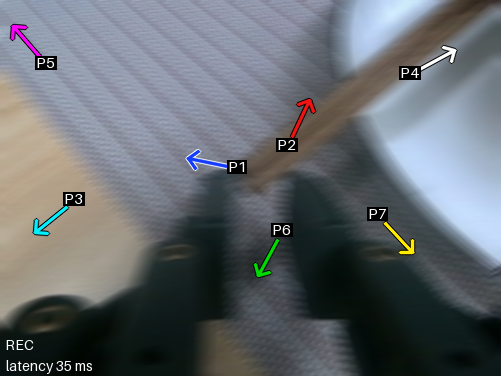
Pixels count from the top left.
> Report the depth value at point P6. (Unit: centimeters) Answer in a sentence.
Point P6 lies at roughly 12 centimetres from the camera.
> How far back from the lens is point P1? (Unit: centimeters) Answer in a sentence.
Point P1 sits 14 centimetres from the camera.
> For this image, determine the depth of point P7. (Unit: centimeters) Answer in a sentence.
The image puts point P7 at a depth of 12 centimetres.
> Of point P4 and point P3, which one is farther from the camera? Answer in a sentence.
Of point P3 and point P4, the one with the larger depth is point P4.
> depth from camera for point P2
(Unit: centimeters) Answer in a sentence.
Point P2 is at a depth of 15 centimetres.
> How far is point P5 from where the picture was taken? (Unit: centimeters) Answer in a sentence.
Along the camera's viewing axis, point P5 is 17 centimetres out.
